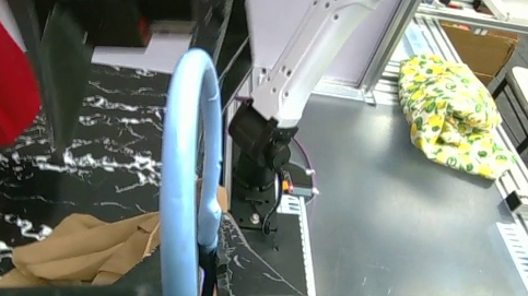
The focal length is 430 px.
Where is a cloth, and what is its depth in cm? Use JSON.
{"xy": [453, 116], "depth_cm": 77.4}
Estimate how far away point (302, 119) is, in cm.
82.0
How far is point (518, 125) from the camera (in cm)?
213.7
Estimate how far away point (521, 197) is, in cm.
73.4
